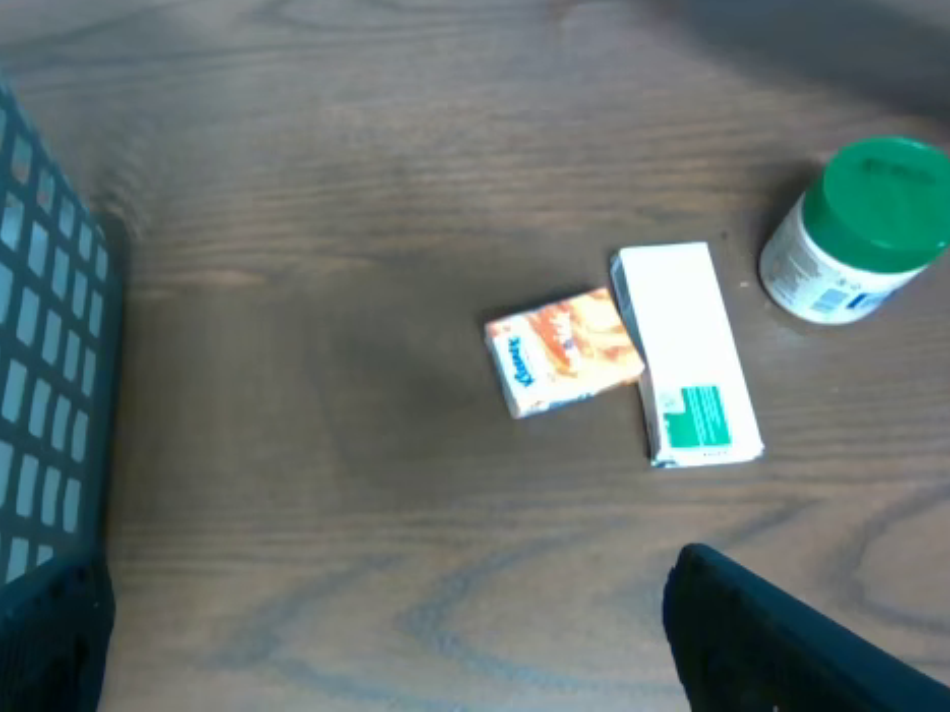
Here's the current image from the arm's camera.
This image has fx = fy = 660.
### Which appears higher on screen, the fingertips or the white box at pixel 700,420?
The white box at pixel 700,420.

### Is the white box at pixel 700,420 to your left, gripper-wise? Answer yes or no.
No.

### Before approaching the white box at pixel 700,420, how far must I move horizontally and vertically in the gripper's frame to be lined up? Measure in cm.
16.3 centimetres to the right / 11.3 centimetres down.

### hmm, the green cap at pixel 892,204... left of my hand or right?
Right.

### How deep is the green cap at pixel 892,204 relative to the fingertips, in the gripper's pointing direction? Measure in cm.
24.0 centimetres.

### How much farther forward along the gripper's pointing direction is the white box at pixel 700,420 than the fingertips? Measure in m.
0.220 metres.

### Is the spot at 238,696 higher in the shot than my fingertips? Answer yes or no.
No.

